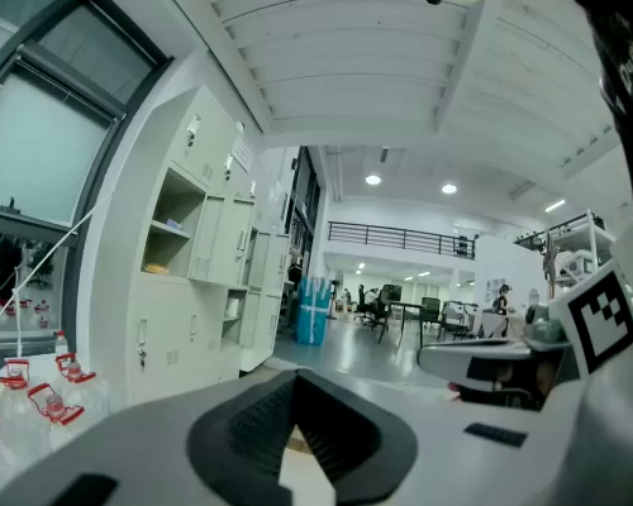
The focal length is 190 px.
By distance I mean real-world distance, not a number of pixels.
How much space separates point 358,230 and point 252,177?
4.65m

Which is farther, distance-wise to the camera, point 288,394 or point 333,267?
point 333,267

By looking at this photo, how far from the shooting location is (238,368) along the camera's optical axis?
1.14 metres

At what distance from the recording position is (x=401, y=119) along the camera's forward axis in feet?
5.54

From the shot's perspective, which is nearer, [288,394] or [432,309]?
[288,394]

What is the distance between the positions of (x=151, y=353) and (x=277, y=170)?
8.239 ft

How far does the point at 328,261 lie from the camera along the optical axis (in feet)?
17.42

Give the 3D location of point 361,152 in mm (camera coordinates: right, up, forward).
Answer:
(1209, 2654, 4839)

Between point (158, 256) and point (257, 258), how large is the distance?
640mm

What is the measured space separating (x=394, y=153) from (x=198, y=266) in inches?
211.01

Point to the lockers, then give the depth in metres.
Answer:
[199, 277], 0.724 metres

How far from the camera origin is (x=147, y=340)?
1.583ft

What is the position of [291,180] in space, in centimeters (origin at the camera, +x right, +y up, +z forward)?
(-38.4, 120.1, 306.0)

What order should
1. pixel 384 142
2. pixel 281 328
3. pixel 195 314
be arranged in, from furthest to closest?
pixel 281 328
pixel 384 142
pixel 195 314

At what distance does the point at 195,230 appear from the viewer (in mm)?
760

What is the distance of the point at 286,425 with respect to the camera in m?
0.08

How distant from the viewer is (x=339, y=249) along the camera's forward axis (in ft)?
17.46

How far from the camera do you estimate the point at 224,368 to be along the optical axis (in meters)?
0.97
